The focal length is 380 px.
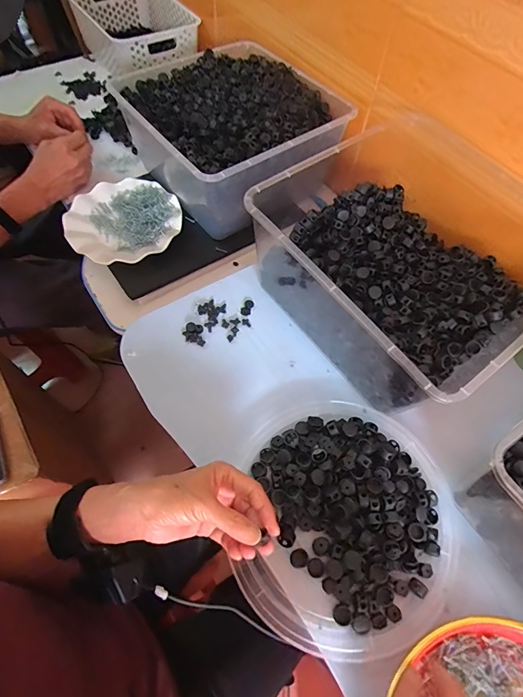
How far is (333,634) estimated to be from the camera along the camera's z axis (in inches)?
13.94

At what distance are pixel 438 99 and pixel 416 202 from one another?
13.7 cm

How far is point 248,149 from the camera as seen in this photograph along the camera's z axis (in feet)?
1.80

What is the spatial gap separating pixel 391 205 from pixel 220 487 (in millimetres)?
447

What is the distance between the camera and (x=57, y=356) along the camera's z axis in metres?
1.10

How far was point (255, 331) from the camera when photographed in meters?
0.50

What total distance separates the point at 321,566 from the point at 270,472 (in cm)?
10.2

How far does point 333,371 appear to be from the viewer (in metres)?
0.48

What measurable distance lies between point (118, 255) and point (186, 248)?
105mm

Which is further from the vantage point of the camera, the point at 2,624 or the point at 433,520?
the point at 433,520

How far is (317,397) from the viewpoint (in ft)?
1.49

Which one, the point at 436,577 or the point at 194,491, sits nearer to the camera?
the point at 194,491

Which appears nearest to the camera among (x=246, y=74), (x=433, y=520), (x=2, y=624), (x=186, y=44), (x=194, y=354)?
(x=2, y=624)

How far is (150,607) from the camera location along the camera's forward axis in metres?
0.56

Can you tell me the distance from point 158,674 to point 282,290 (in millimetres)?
450

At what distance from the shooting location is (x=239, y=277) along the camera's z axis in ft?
1.73

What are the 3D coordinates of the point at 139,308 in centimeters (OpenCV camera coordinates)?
(-18.6, -6.1, 57.9)

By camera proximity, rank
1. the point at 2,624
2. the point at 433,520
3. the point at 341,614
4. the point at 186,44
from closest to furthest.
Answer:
the point at 2,624 → the point at 341,614 → the point at 433,520 → the point at 186,44

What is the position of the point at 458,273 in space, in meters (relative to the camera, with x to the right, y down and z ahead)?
(0.258, -0.098, 0.499)

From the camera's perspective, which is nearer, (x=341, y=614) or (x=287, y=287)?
(x=341, y=614)

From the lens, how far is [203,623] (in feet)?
1.79

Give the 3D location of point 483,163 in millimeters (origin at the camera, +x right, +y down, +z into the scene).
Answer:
(285, -238, 489)

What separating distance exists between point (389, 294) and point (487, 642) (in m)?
0.37
